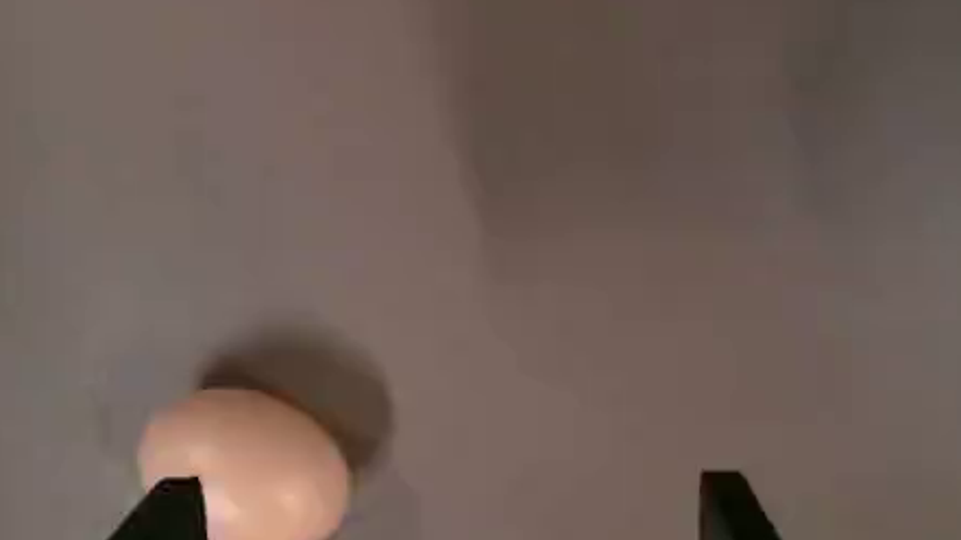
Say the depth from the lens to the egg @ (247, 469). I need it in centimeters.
around 22.2 centimeters
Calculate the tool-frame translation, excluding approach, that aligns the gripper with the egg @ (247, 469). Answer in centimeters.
left 6.0 centimeters, down 2.8 centimeters
